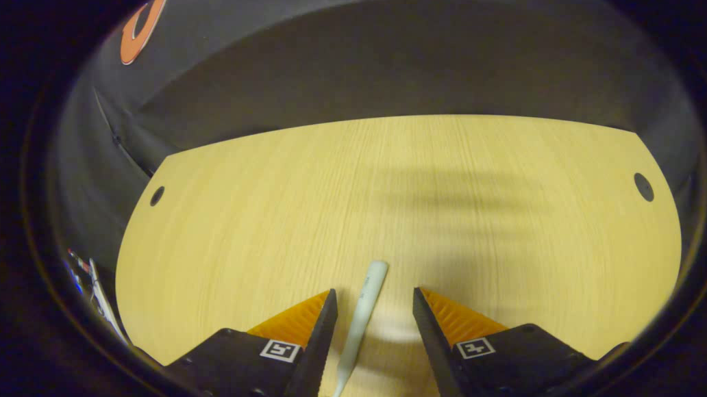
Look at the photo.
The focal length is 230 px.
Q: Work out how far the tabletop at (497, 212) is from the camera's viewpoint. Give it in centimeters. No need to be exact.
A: 17 centimeters
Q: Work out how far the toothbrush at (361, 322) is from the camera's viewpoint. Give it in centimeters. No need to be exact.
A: 14 centimeters
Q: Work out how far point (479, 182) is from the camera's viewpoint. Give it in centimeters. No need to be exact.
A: 19 centimeters
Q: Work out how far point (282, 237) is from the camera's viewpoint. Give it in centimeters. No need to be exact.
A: 21 centimeters
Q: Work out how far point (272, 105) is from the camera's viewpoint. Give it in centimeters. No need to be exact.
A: 27 centimeters
